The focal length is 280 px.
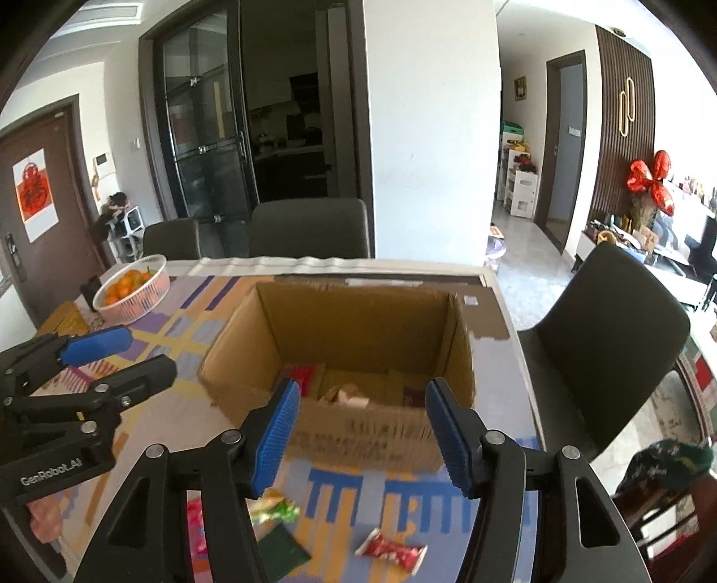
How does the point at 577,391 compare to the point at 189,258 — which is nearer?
the point at 577,391

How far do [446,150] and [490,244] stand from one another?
35.54 inches

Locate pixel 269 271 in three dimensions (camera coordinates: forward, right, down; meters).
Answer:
(0.639, -0.225, -0.090)

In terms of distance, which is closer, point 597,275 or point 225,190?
point 597,275

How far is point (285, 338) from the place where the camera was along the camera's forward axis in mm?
359

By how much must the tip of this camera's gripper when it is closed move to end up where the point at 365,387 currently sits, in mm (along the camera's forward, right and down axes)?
(232, 3, 69)

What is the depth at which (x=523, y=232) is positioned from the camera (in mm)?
2608

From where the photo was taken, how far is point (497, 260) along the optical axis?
5.782ft

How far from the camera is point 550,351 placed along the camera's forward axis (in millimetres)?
647

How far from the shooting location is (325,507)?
24.0 centimetres

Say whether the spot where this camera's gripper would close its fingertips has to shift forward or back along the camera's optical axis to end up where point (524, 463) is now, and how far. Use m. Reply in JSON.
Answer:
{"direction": "back", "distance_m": 0.070}

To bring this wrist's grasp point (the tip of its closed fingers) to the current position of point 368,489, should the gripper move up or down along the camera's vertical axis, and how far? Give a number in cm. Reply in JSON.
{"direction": "down", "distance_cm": 16.1}

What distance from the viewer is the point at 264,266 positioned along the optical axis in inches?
26.08

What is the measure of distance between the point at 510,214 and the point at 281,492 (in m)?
3.701

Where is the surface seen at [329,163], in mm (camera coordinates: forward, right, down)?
(1440, -194, -840)

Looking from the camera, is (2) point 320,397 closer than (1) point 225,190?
Yes

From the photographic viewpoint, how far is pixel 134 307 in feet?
1.626

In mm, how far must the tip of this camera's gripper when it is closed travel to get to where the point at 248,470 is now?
74

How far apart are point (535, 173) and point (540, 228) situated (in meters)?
0.688

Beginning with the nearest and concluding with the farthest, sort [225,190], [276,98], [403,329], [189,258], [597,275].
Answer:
[403,329] < [597,275] < [189,258] < [225,190] < [276,98]

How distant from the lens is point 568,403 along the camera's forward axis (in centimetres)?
52.8

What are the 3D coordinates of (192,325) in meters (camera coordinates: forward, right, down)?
(0.491, -0.351, 0.035)

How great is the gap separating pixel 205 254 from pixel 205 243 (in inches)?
3.61

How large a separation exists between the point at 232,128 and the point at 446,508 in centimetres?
183.5

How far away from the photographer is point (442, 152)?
1.074 metres

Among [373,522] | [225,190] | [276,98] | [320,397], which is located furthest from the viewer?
[276,98]

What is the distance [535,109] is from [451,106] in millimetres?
2689
